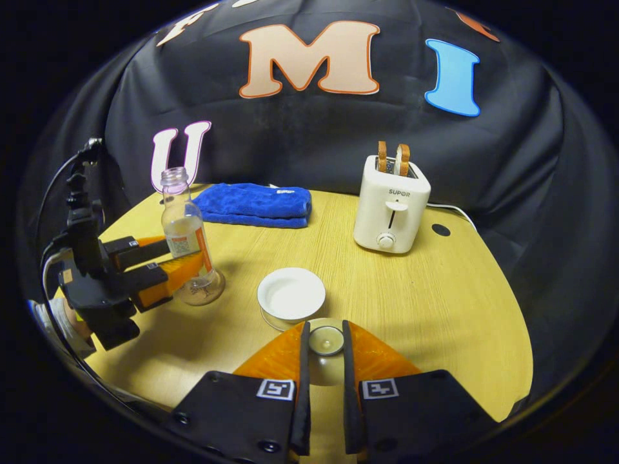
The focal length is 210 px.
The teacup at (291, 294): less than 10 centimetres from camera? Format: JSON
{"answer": false}
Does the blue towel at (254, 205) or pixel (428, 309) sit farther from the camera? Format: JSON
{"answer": "blue towel at (254, 205)"}
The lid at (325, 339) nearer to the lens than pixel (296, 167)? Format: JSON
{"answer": true}
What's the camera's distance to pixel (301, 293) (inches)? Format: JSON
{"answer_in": 10.2}
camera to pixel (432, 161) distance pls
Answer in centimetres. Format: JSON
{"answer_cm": 47.9}
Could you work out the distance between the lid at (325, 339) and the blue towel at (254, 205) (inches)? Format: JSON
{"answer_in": 17.8}
